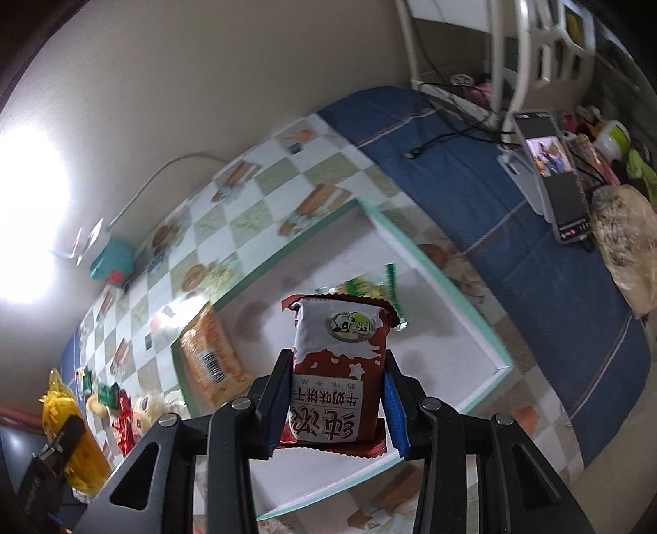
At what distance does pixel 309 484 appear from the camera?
0.195 meters

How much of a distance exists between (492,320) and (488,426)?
0.578 feet

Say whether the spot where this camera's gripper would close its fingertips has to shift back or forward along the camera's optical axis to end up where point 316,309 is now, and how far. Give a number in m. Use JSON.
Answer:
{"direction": "back", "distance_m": 0.026}

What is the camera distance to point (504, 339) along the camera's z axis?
196 millimetres

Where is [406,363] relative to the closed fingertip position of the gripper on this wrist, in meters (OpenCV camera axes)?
(0.066, 0.030, 0.086)

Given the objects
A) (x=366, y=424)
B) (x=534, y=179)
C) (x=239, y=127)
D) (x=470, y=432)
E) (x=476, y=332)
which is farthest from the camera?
(x=239, y=127)

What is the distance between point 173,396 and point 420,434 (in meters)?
0.335

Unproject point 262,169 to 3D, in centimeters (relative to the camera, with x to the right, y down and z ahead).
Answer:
(-11.6, -19.7, 37.1)

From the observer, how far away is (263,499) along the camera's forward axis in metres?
0.197

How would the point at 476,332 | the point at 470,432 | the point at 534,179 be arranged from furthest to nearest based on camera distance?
the point at 534,179 > the point at 476,332 > the point at 470,432

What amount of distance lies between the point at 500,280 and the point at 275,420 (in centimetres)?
24.2

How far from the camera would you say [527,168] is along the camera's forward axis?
23.5cm

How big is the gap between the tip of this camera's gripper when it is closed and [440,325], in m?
0.133

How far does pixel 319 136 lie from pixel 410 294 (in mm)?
301

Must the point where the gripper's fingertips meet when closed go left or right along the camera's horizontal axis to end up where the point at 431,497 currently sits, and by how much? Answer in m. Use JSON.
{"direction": "right", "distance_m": 0.021}

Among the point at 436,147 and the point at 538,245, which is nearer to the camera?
the point at 538,245

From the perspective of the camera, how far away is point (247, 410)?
0.228 ft

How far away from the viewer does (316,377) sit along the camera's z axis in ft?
0.314

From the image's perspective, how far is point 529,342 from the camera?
186mm

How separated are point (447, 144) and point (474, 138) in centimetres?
5.0

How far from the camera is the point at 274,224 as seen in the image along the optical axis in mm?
317

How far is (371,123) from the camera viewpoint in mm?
347

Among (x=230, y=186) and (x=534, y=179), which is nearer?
(x=534, y=179)

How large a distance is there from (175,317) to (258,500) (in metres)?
0.271

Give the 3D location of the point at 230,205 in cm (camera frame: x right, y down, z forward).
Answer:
(-16.4, -13.5, 36.4)

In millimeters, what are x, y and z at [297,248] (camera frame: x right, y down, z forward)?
(-38, -45, 272)

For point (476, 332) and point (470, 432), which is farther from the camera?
point (476, 332)
